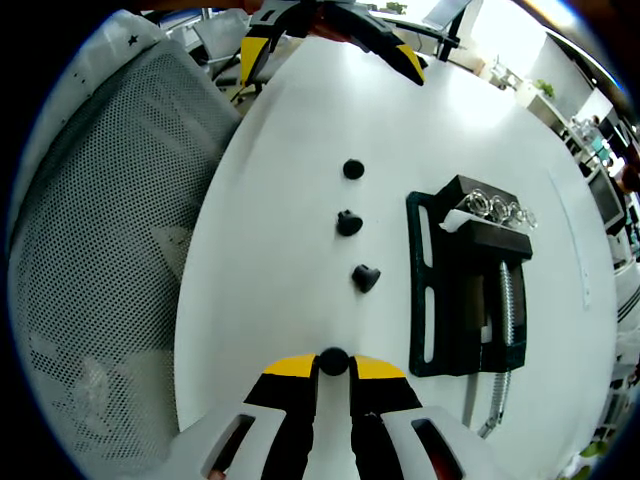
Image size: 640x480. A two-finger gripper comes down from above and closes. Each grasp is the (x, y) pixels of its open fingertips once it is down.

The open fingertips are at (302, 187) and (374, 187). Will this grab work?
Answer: No

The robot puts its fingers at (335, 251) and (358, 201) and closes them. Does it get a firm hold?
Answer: Yes

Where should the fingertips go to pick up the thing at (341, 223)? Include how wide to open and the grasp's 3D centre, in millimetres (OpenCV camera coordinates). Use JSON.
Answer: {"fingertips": [[322, 216], [374, 232]], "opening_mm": 42, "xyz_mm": [14, -25, 159]}

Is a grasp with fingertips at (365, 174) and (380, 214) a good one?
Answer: No

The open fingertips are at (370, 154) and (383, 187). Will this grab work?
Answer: No

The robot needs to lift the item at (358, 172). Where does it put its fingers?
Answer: [[351, 195], [355, 153]]

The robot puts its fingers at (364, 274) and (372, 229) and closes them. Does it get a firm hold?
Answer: No

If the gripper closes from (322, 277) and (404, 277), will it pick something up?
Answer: Yes

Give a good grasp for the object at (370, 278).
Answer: [[343, 259], [382, 299]]

